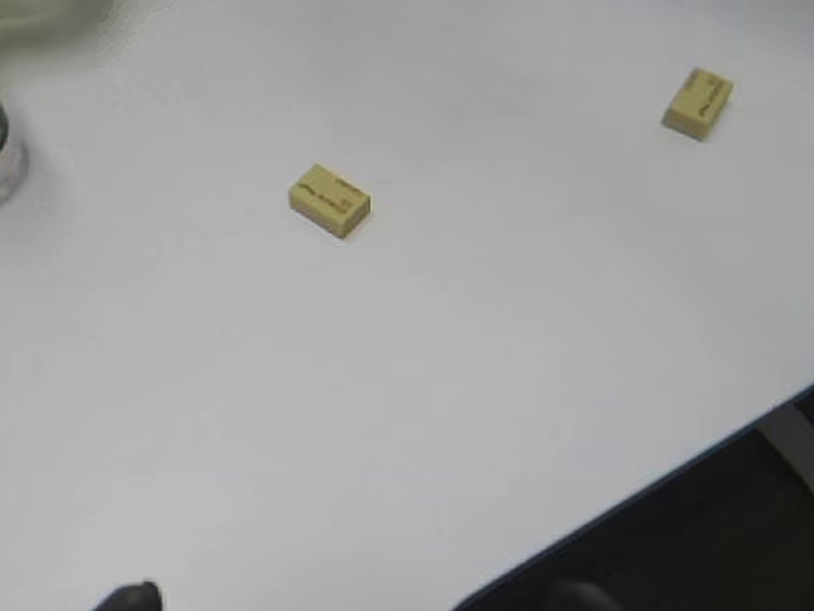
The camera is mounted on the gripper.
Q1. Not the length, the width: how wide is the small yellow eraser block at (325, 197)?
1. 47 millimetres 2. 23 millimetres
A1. 2. 23 millimetres

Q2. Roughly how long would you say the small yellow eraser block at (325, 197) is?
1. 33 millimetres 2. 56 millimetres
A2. 1. 33 millimetres

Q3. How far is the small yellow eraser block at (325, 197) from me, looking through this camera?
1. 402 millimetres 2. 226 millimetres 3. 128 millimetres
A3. 1. 402 millimetres

